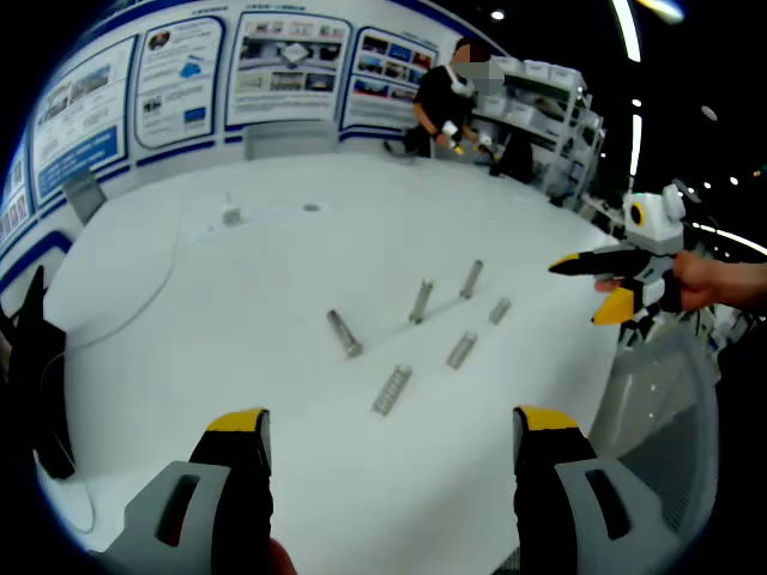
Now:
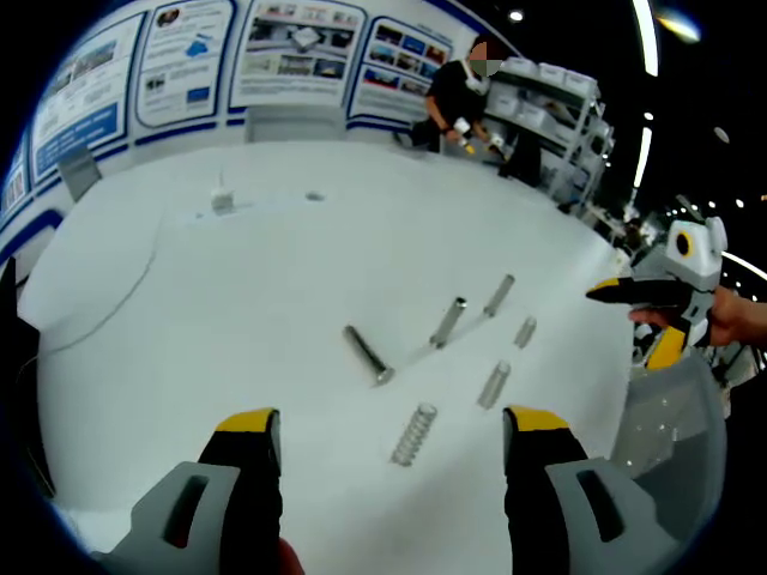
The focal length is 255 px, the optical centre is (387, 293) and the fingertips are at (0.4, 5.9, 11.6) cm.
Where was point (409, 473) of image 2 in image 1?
[387, 420]
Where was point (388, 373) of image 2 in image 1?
[357, 346]
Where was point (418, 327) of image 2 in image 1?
[396, 308]
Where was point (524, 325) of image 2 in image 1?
[498, 305]
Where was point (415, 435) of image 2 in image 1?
[393, 389]
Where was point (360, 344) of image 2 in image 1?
[339, 325]
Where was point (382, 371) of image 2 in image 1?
[352, 345]
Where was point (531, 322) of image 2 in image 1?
[505, 302]
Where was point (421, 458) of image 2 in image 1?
[397, 407]
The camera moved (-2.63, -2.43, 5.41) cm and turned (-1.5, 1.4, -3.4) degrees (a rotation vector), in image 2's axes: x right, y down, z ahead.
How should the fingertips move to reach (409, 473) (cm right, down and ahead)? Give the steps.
Same point in image 1: (387, 420)
Lens distortion: too large to triangulate
Depth ≈ 14.7 cm
Right of the camera ≈ 1.5 cm
Down from the camera ≈ 12.8 cm
From the fingertips = (right, down, depth) - fingertips = (1.5, 12.8, 14.7) - (0.4, 5.9, 11.6) = (1.1, 6.9, 3.1) cm
Would closing now pinch that exact spot? no
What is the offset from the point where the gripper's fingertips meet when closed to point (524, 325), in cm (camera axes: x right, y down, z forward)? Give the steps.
Same point in image 1: (498, 305)
Lens distortion: too large to triangulate
Depth ≈ 28.9 cm
Right of the camera ≈ 17.3 cm
Down from the camera ≈ 4.0 cm
From the fingertips = (right, down, depth) - fingertips = (17.3, 4.0, 28.9) - (0.4, 5.9, 11.6) = (16.9, -1.9, 17.3) cm
Would closing now pinch that exact spot? no
